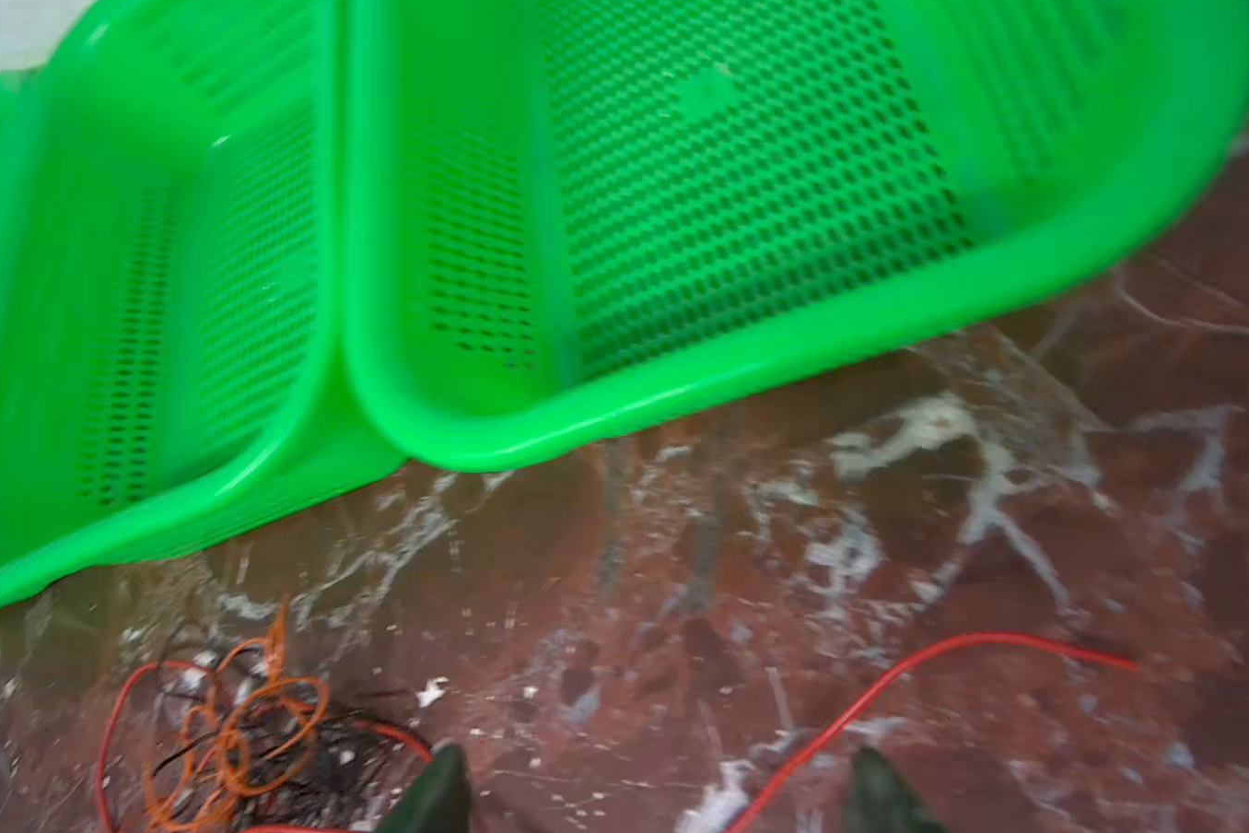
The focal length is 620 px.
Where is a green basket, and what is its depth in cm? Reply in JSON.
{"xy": [760, 117], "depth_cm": 29.4}
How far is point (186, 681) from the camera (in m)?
0.337
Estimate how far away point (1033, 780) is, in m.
0.190
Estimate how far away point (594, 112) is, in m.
0.335
